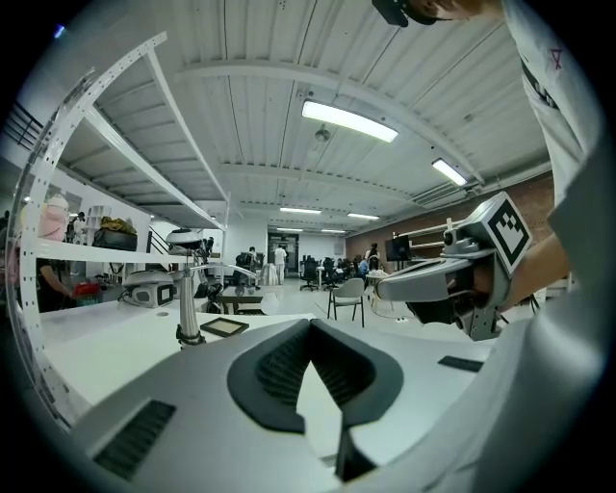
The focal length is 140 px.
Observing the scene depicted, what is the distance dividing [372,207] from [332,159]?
272.6cm

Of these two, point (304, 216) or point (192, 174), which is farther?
point (304, 216)

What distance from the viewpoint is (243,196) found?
3920mm

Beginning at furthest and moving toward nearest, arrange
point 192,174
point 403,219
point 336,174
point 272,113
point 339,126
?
point 403,219
point 336,174
point 339,126
point 272,113
point 192,174

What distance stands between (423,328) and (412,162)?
288.6 centimetres

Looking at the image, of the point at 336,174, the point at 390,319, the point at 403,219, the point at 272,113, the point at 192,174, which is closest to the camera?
the point at 192,174

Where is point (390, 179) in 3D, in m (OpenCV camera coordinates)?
(1.946, -1.497, 2.917)

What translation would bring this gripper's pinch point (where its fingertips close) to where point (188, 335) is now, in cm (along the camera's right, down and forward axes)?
(-23.4, 12.2, 9.6)

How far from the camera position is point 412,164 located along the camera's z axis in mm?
2258

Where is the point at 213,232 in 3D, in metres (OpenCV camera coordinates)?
(-3.291, -0.419, 4.648)

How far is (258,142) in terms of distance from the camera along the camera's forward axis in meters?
2.006

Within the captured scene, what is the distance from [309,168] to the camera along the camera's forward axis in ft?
8.935

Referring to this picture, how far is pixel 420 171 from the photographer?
243.1cm

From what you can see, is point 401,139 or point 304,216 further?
point 304,216

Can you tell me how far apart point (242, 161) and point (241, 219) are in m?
2.588

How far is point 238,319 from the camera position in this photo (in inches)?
22.22

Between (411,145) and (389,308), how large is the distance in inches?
120.45

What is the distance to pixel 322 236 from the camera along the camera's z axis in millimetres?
5070

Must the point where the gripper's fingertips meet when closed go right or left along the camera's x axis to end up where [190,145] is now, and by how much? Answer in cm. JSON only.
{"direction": "left", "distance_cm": 85.8}

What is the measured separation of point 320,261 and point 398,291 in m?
4.899

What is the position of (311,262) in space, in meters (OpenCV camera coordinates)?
(0.181, 0.604, 4.803)

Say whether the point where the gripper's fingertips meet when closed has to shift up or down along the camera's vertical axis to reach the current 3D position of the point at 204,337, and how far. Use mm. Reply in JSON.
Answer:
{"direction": "down", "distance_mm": 149}

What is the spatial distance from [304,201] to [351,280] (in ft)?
10.162

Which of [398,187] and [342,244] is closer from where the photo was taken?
[398,187]

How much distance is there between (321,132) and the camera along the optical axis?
144.5 cm

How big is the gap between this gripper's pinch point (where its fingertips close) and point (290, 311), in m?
2.880

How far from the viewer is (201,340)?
0.226m
